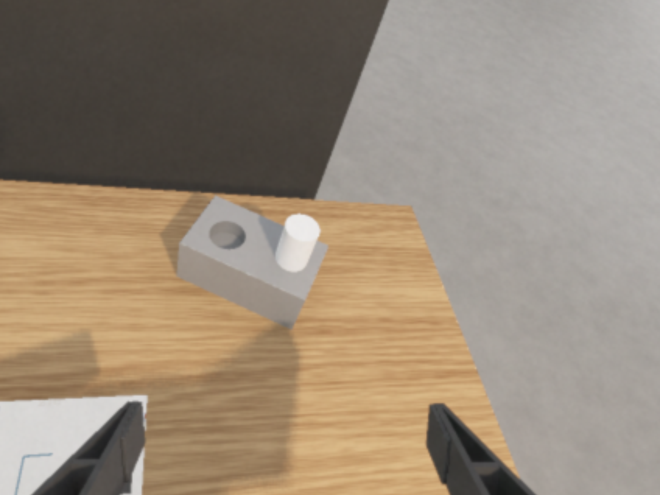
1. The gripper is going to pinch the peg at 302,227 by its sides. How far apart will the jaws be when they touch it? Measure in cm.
1.9
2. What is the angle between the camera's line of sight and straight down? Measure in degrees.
43
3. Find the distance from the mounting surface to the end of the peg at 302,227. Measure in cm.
2.8
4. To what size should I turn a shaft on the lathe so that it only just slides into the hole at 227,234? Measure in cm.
2.2
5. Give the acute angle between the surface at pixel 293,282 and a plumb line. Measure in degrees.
90
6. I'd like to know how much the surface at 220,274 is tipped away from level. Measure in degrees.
90
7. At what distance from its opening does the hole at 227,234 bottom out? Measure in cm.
1.1
